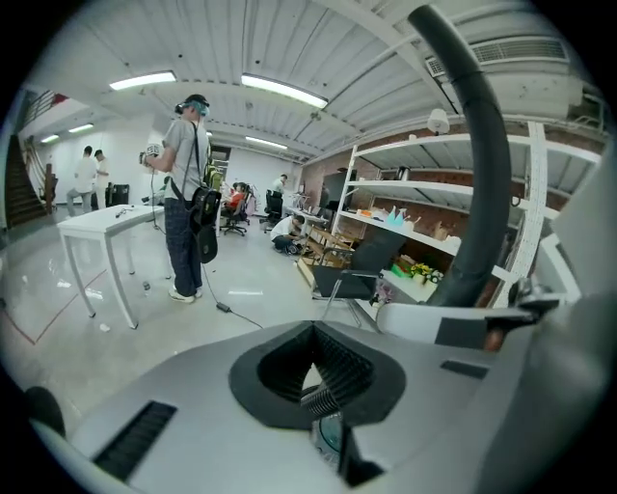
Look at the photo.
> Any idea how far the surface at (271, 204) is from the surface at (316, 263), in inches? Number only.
93.8
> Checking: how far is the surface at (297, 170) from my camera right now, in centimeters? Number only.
540.1
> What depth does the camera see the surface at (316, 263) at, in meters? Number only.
2.391
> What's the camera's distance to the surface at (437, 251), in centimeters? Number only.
133.0
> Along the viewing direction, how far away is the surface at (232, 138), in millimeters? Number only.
3790
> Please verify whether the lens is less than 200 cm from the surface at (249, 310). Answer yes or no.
yes
